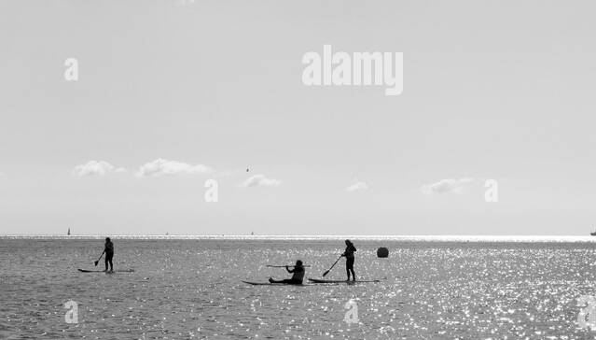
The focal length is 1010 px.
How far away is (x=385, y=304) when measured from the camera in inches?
2288

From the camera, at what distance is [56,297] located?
62.3 metres

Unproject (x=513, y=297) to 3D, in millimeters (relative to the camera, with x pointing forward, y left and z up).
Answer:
(67894, -14467, -8536)

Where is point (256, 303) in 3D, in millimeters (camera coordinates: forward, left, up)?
(56792, 2291, -7329)

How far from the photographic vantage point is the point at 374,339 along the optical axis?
3929cm

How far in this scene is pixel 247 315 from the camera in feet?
162

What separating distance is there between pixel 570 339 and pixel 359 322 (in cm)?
984

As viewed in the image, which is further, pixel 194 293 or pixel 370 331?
pixel 194 293

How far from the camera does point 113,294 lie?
65.3m

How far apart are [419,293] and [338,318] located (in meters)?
24.2

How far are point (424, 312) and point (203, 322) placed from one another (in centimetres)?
1329

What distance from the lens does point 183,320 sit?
46.8 meters

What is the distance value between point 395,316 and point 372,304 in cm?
676

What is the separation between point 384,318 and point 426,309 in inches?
283

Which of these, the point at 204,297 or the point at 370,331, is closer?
the point at 370,331

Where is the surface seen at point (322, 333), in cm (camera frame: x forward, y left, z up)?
(4077, -99, -650)

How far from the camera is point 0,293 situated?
67.7 meters

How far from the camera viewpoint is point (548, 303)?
203 feet

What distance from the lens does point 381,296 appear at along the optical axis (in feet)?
213

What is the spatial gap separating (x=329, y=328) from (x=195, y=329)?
5.59 m
